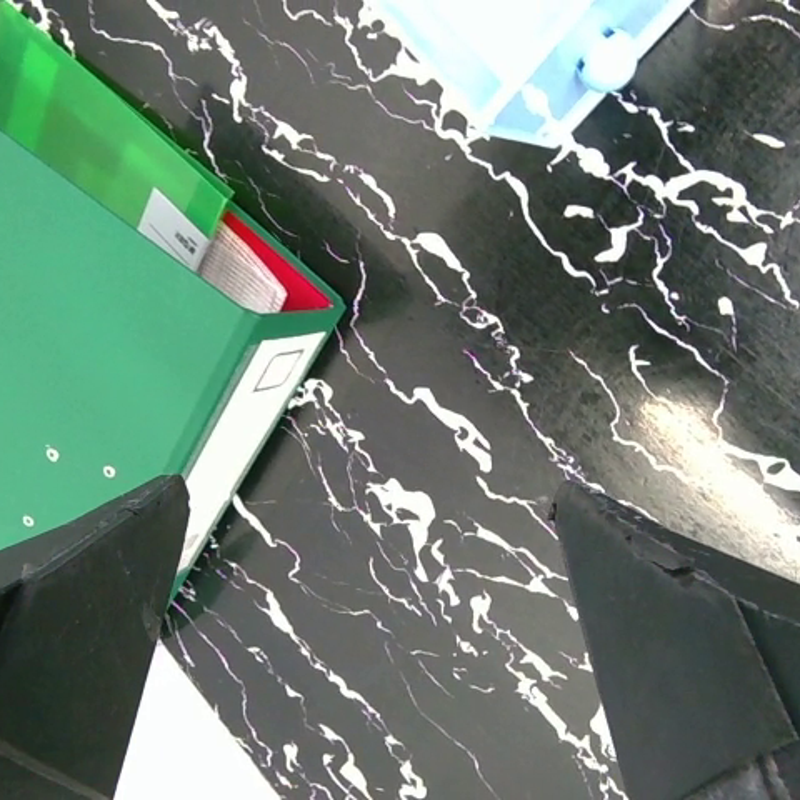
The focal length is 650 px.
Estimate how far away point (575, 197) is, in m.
0.27
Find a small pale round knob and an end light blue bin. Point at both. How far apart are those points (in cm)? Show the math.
Small pale round knob: pixel (607, 65), depth ~ 20.9 cm
End light blue bin: pixel (527, 65), depth ~ 19.0 cm
Difference across the image ~ 3.2 cm
Depth difference = 20.9 - 19.0 = 1.9 cm
Straight-line distance = sqrt(difference across the image**2 + depth difference**2) = sqrt(3.2**2 + 1.9**2) = 3.7 cm
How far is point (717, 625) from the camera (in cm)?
8.1
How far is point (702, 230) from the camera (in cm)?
24.5
